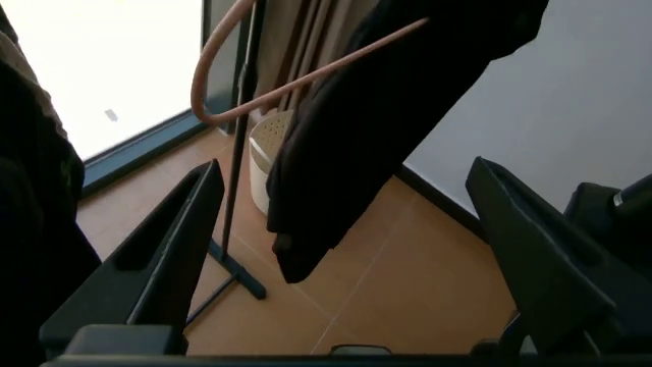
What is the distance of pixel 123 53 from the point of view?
44.91 inches

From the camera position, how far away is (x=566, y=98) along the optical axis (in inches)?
43.06

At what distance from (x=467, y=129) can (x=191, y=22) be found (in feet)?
3.83

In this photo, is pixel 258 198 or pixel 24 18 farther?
pixel 258 198

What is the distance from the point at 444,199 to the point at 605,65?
774mm

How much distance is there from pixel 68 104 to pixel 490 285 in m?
1.76

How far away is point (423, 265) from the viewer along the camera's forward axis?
1.40 metres

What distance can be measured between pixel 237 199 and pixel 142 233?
128.8cm

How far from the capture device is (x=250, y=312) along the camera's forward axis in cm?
110.4

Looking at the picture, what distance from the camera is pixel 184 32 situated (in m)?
1.27

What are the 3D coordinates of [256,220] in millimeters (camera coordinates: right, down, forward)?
(-268, 147, 1323)

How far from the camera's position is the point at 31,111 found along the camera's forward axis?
33.3 centimetres

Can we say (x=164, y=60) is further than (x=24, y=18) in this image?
Yes

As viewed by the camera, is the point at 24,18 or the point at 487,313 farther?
the point at 487,313

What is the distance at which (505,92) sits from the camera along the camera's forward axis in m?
1.19

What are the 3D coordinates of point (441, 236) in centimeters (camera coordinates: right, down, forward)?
(54.8, 24.1, 152.6)

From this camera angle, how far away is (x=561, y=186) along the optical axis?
1242mm

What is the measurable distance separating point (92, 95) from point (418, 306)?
141.9 cm

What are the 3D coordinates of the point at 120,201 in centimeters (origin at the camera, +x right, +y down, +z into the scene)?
(-74.3, 6.4, 120.5)

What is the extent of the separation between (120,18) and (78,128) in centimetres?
41.4

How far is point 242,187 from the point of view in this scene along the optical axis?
1409mm
